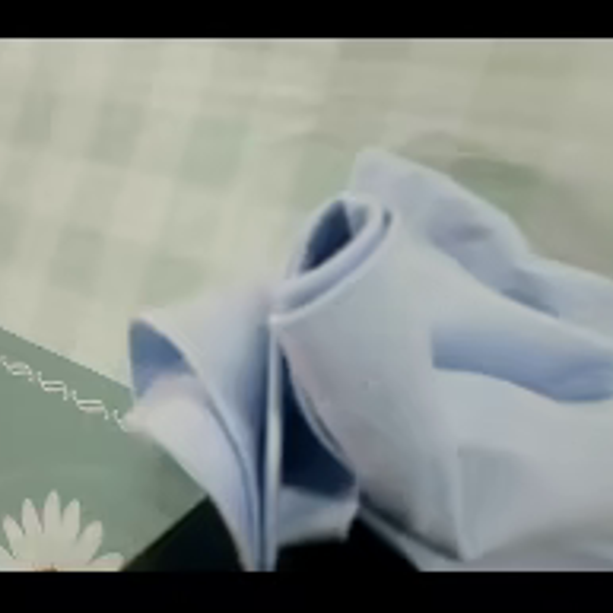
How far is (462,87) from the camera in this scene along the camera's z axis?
1.108 ft

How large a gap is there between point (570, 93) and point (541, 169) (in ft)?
0.107

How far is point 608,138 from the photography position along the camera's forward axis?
30.1 centimetres

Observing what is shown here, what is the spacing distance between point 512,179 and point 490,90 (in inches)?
1.72

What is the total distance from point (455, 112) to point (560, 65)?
45 millimetres

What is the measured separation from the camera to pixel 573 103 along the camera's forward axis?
31.1 cm

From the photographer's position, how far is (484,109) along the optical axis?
330 millimetres

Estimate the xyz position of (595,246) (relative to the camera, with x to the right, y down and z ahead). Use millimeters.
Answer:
(112, -23, 294)

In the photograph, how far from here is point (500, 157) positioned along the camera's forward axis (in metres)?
0.322

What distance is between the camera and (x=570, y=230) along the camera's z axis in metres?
0.300

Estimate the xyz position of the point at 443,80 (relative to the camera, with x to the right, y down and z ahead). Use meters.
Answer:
(0.062, -0.103, 0.344)

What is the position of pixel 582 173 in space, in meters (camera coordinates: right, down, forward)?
(0.110, -0.053, 0.303)

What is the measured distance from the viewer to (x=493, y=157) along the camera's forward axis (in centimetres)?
32.3

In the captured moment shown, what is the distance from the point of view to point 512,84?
1.069 ft

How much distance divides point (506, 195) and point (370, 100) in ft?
0.290

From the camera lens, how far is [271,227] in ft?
1.239
